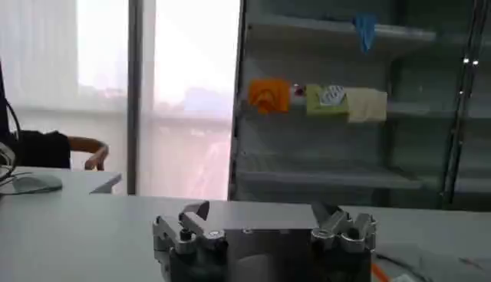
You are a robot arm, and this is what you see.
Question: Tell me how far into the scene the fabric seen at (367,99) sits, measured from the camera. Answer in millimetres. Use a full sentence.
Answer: The fabric seen at (367,99) appears at a camera distance of 1164 millimetres.

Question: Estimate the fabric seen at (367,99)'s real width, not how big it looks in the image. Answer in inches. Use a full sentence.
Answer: The physical width of the fabric seen at (367,99) comes out to 7.4 inches.

